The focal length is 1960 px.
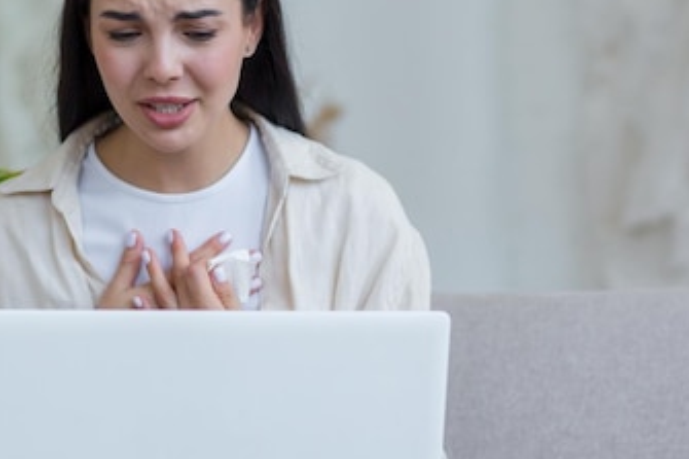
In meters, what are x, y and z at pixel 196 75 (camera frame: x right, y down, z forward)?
(-0.14, -0.15, 1.88)

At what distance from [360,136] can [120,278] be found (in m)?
2.46

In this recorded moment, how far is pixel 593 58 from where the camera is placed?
422 centimetres

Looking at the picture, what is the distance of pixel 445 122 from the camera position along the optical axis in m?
4.36

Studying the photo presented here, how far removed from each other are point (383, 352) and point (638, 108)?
263 cm

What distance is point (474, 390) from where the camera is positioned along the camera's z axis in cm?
223

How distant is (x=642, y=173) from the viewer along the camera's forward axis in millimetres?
4018

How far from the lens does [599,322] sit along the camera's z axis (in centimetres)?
226

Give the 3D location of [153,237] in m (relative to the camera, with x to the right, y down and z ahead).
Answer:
(-0.19, 0.01, 1.98)

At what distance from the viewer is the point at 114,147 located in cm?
204

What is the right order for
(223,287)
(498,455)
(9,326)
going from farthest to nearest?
(498,455) > (223,287) > (9,326)

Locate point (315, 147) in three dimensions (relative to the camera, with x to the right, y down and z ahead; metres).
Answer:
(-0.03, -0.09, 2.04)

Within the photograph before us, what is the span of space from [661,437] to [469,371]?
22cm

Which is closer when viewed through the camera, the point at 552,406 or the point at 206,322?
the point at 206,322

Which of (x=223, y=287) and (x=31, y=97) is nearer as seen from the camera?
(x=223, y=287)

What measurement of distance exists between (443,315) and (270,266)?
1.55 ft

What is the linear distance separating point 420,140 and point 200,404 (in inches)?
113

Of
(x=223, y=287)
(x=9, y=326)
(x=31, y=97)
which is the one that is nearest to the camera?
(x=9, y=326)

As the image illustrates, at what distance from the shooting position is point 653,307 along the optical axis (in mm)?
2274

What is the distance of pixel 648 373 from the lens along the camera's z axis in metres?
2.23

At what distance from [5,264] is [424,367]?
61 cm

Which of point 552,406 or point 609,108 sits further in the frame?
point 609,108

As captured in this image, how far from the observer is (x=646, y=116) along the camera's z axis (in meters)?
4.04
